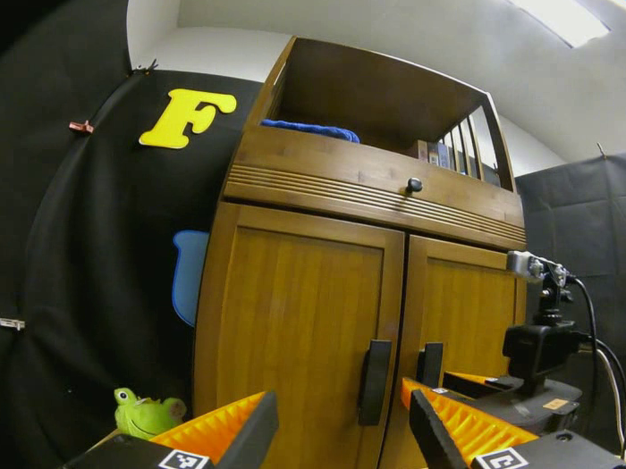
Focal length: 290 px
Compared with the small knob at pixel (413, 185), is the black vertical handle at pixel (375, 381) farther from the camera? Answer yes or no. No
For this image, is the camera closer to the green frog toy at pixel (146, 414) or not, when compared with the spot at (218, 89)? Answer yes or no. Yes
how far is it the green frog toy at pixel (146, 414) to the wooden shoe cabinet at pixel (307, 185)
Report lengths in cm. 49.8 centimeters
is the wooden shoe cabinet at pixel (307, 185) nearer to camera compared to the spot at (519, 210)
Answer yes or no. Yes
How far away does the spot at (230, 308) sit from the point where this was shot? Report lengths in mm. 329 millimeters
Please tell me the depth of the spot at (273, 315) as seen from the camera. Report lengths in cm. 34.1 centimeters
